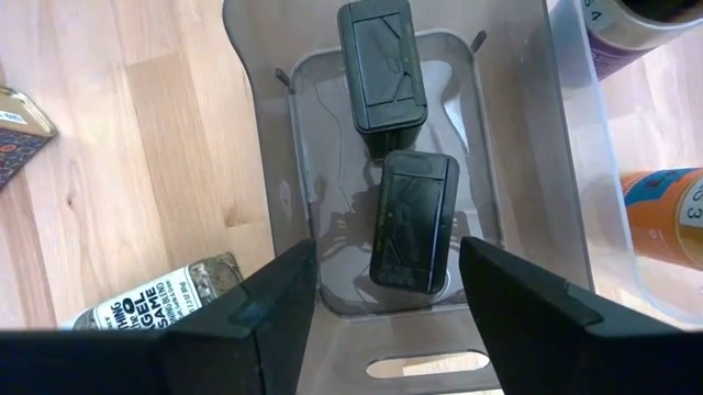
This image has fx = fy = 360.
Looking at the gripper, is the orange jar near (670,209) off to its left or its right?
[A] right
[B] left
Answer: A
how far is the orange jar near (670,209) in front of gripper along the direction its pointing
[A] 7 in
[B] 14 in
[C] 2 in
[D] 3 in
Answer: C
